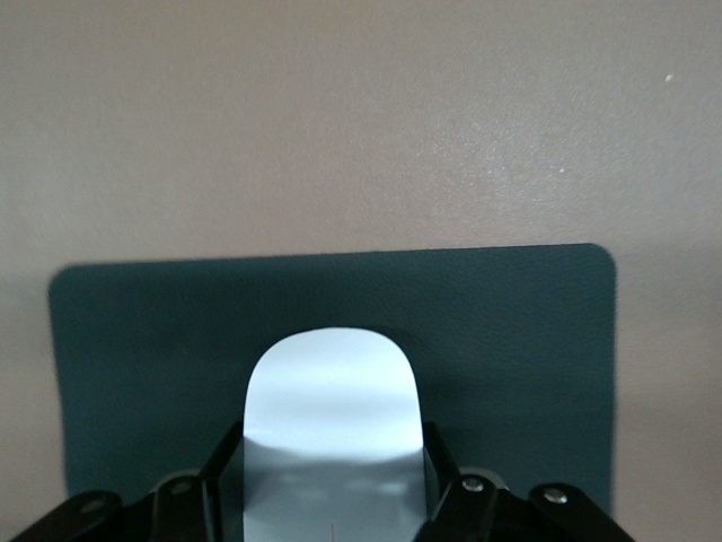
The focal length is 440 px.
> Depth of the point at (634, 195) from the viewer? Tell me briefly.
160 mm.
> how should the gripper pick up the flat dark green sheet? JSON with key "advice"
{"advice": "Clear whatever is on top first, then lift an edge or corner and pinch it gently, since it lies flat on the surface."}
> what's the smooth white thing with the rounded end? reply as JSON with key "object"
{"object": "computer mouse"}
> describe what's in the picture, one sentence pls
A white computer mouse sits between two black gripper fingers, over a dark green mat on a beige surface.
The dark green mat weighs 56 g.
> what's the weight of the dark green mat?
56 g
